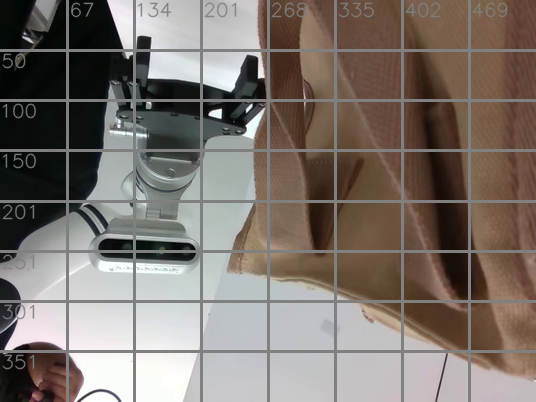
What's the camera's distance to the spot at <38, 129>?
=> ~94.0 cm
